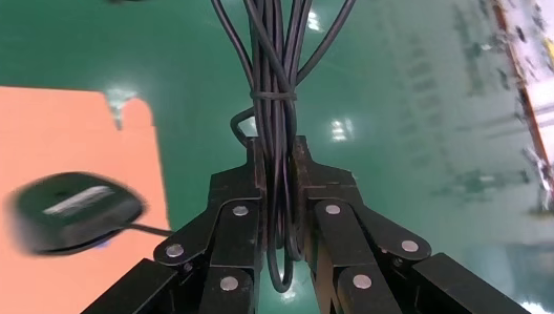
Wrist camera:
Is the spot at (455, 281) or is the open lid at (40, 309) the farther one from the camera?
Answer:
The open lid at (40, 309)
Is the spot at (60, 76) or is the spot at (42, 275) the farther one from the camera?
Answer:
The spot at (60, 76)
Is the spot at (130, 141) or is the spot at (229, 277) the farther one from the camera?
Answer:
The spot at (130, 141)
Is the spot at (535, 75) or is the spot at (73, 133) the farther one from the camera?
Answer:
The spot at (535, 75)
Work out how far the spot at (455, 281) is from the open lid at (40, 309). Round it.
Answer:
Approx. 18 in
